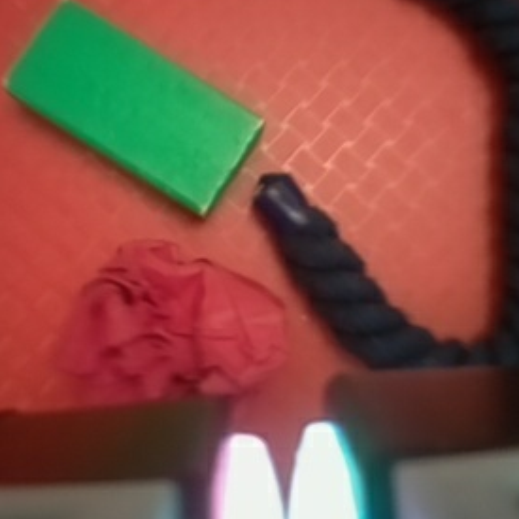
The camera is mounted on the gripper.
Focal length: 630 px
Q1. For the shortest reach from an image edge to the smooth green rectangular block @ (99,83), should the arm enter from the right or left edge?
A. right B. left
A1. B

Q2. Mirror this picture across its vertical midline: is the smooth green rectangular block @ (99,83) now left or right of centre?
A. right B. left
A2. A

